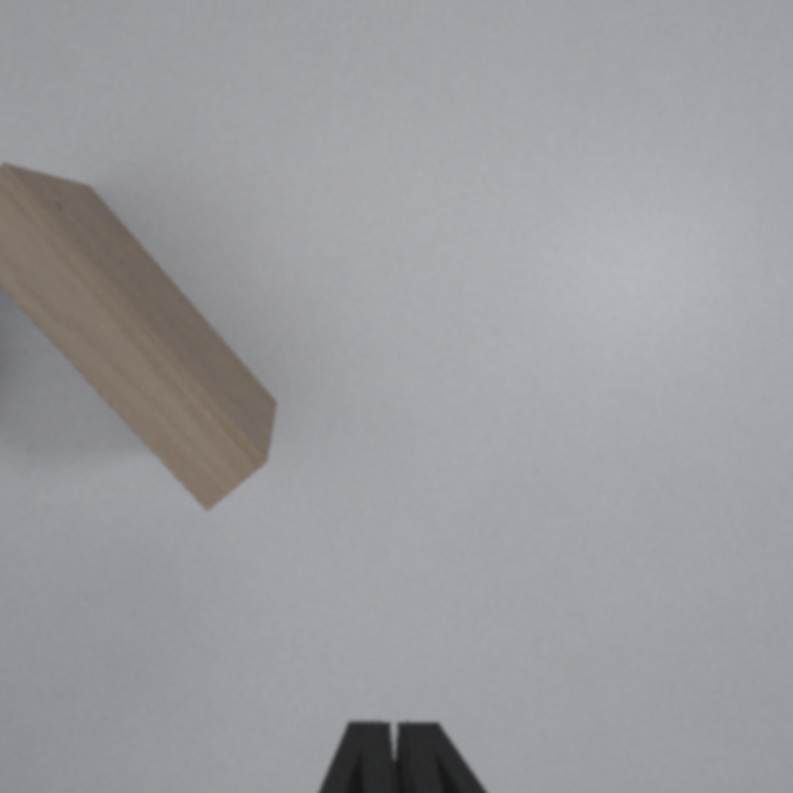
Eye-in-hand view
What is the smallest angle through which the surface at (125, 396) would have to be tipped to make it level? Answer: Approximately 0 deg
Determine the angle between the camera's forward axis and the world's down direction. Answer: Approximately 12 deg
